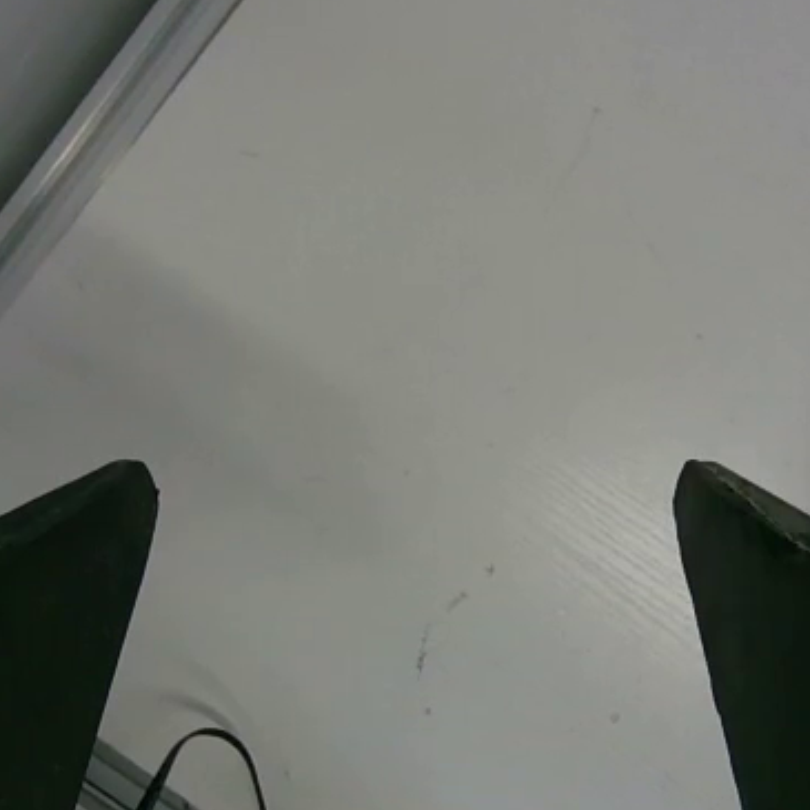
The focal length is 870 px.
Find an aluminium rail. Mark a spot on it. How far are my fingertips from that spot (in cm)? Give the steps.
Where the fingertips would meet: pixel (409, 480), depth ≈ 14.9 cm
Aluminium rail: pixel (61, 196), depth ≈ 42.5 cm
Ahead = object depth - fingertip depth = 42.5 - 14.9 = 27.6 cm
Right of the fingertips ≈ -18.2 cm
Down from the fingertips ≈ -10.9 cm
Straight-line distance = √(ahead² + right² + down²) = √(27.6² + (-18.2)² + (-10.9)²) = 34.8 cm
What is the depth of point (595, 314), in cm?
42.6
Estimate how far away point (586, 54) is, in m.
0.44
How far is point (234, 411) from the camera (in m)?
0.41
